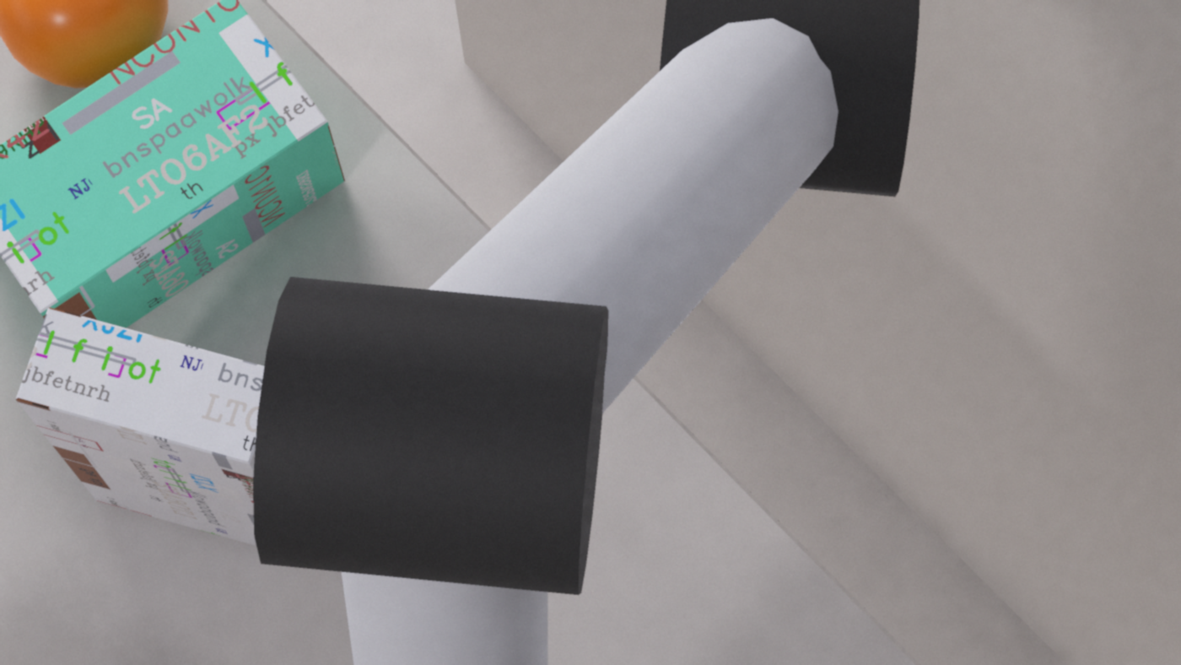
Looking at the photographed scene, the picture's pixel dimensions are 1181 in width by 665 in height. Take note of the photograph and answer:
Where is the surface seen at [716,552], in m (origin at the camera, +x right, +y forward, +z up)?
(0.053, 1.182, -0.093)

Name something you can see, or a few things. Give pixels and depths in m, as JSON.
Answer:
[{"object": "box", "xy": [148, 421], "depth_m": 1.032}]

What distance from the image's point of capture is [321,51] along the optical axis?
2.04 metres

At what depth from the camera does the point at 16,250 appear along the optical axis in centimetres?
114.8

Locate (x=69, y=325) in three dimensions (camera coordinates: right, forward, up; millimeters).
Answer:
(-194, 1044, 3)

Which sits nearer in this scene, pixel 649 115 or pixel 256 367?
pixel 649 115

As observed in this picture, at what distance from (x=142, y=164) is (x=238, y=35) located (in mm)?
69

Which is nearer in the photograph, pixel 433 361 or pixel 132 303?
pixel 433 361

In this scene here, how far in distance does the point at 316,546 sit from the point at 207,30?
0.52 meters

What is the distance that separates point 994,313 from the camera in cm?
149.5

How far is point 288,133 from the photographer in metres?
1.16

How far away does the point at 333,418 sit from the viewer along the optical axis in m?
0.68

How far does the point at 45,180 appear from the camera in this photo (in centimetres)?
115.7

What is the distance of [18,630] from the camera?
1177 millimetres

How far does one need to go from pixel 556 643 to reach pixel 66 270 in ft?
0.84

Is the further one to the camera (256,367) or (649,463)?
(649,463)

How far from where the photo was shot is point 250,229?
47.61 inches

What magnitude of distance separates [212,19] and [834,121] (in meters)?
0.38
